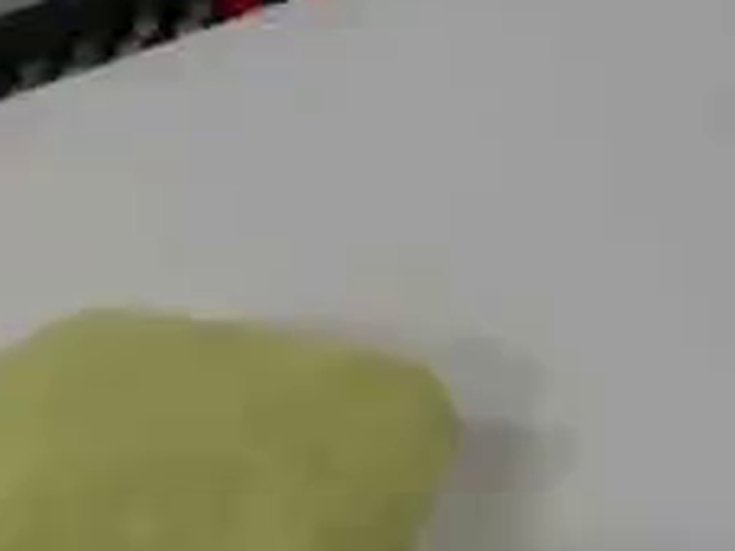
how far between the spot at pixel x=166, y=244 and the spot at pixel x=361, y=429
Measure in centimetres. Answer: about 16.4 cm
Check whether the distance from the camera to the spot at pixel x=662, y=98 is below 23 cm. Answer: no
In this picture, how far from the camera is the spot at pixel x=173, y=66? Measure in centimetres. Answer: about 52.0 cm
